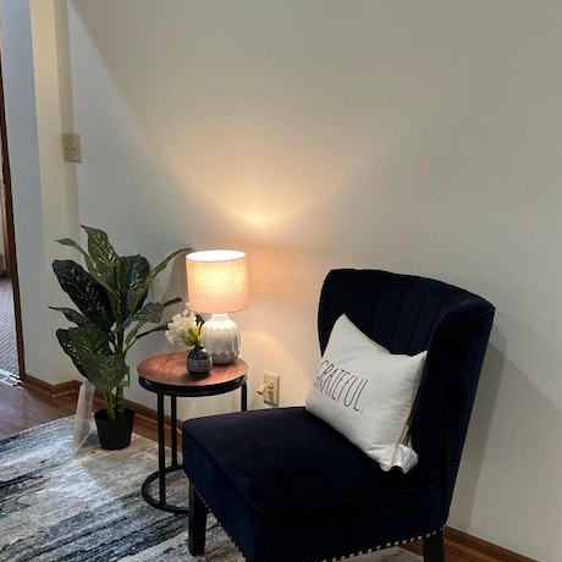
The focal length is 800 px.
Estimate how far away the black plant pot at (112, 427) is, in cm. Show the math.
Edge pixels: (104, 408), (104, 450)
Real span ≈ 16.9 cm
Span in pixels = 450 − 408 = 42 px
Distance from the camera = focal length × real span / span in pixels = 800 × 16.9 / 42 = 321.9 cm
